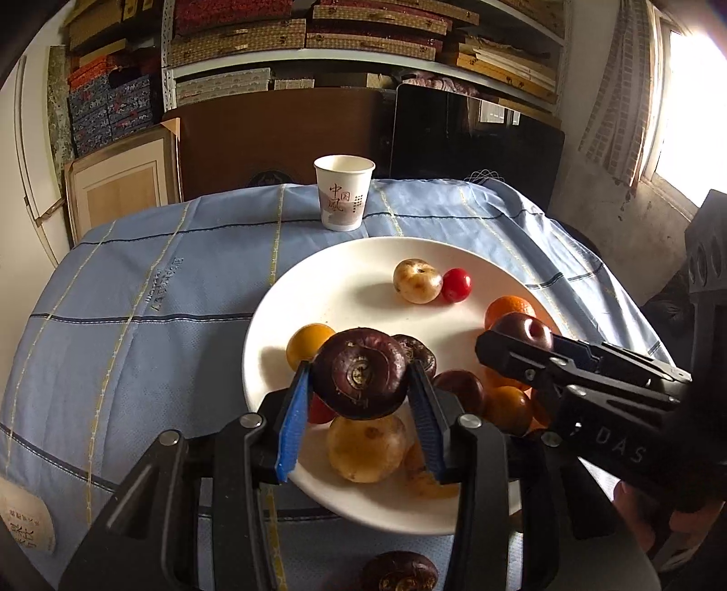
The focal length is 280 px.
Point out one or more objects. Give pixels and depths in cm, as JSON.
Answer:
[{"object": "dark ringed fruit", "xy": [361, 379], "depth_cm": 10.9}, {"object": "white plate", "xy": [345, 282], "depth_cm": 25.2}]

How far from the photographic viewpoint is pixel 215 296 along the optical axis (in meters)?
0.25

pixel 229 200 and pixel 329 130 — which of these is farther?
pixel 329 130

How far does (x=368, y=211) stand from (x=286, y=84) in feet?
3.00

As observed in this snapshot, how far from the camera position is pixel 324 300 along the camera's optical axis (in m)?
0.24

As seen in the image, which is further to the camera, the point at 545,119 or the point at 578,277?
the point at 545,119

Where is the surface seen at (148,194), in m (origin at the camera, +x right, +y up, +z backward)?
(-0.841, 0.421, -0.823)

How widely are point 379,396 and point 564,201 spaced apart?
168.8 centimetres

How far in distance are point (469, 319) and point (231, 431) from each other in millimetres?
226

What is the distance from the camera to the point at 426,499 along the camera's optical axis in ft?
0.40

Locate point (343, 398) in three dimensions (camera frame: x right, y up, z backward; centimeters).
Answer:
(-0.6, -3.9, -10.6)

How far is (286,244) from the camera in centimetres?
31.7

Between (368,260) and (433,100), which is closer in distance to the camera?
(368,260)

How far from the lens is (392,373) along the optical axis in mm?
111

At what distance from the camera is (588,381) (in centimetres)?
7.7

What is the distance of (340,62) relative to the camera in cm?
84.3

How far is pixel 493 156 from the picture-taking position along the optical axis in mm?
1050

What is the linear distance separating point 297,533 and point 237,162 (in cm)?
115.9
